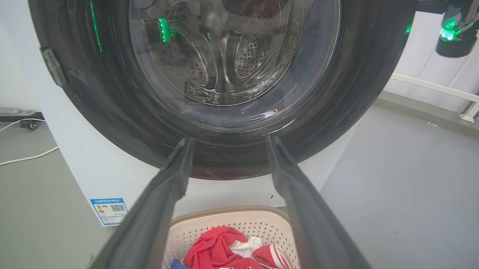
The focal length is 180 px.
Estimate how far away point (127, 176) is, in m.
0.38
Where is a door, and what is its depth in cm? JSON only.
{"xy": [112, 123], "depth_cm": 27.0}
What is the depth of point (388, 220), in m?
0.61
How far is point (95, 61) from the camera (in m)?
0.23
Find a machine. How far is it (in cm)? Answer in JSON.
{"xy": [94, 164], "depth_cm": 34.5}
